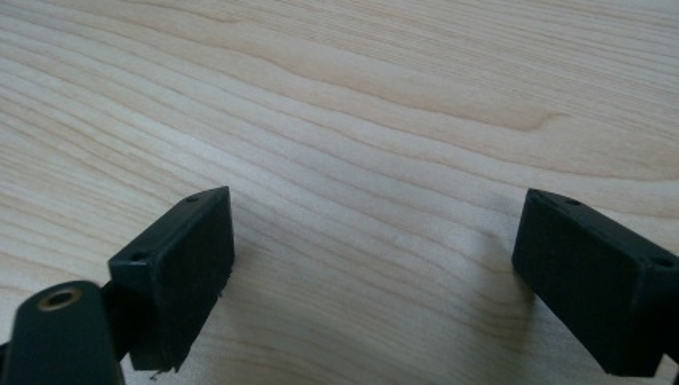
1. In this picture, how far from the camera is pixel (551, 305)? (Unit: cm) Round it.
about 8 centimetres
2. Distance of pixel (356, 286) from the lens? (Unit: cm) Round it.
about 10 centimetres
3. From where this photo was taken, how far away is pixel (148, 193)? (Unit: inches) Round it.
about 4 inches
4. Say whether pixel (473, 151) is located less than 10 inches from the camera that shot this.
yes
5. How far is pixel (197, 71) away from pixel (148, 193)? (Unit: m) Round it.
about 0.05 metres
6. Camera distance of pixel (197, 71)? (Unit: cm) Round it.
about 14 centimetres
